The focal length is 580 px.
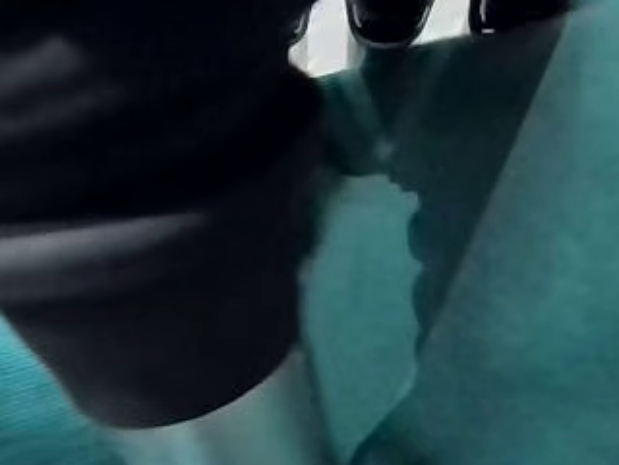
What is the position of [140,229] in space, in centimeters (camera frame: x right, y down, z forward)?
(-1.6, 0.0, 5.4)

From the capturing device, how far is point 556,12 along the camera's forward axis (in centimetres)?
8.3

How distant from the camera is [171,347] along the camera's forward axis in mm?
62

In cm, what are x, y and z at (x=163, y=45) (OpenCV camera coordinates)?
(-1.2, -1.5, 4.9)

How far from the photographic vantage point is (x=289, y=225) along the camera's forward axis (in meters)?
0.064

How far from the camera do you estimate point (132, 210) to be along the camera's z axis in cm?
5.6

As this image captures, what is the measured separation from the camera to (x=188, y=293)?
0.060 m

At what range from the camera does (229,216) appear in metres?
0.057

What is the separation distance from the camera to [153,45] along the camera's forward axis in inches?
1.90

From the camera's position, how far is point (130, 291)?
0.057 metres

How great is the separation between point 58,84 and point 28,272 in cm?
1.9

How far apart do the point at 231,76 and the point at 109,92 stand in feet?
0.038

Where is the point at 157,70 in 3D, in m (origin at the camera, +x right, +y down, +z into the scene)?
(-0.013, -0.013, 0.049)

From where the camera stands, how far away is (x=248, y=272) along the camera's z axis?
0.062m
